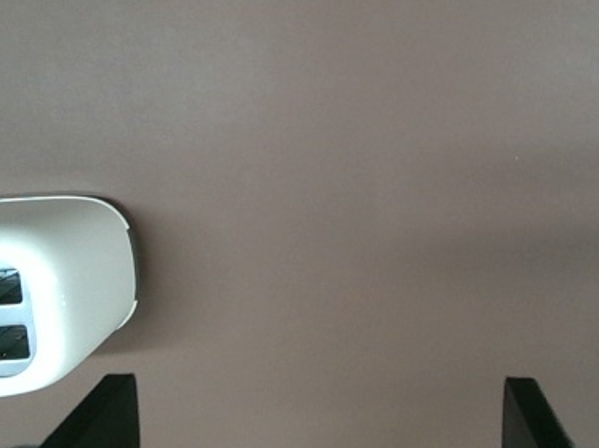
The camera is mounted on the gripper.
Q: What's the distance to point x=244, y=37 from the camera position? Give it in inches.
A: 22.7
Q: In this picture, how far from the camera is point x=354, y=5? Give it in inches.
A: 22.2
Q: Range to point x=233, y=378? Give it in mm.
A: 638
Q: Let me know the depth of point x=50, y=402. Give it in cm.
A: 65.3
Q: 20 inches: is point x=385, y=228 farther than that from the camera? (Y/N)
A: Y
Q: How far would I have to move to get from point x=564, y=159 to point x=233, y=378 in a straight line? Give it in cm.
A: 39.2
